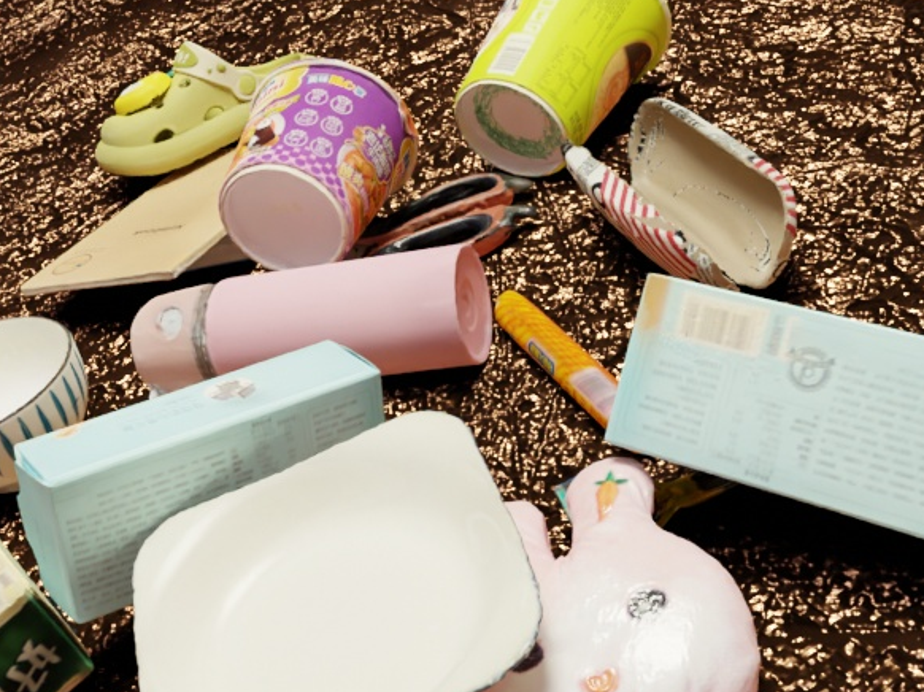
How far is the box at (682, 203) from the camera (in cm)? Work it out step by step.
Edges: (573, 145), (769, 285)
Actual size ≈ 13.0 cm
Apparent size = √((769 − 573)² + (285 − 145)²) = 241 px
Focal length ≈ 1460 px
Depth = focal length × actual size / apparent size = 1460 × 13.0 / 241 = 78.8 cm
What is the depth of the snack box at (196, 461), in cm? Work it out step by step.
Edges: (26, 538), (383, 416)
Actual size ≈ 17.8 cm
Apparent size = √((383 − 26)² + (538 − 416)²) = 377 px
Depth = focal length × actual size / apparent size = 1460 × 17.8 / 377 = 68.9 cm
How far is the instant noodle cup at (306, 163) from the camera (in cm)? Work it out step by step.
Edges: (314, 58), (314, 265)
Actual size ≈ 12.6 cm
Apparent size = 265 − 58 = 207 px
Depth = focal length × actual size / apparent size = 1460 × 12.6 / 207 = 88.9 cm
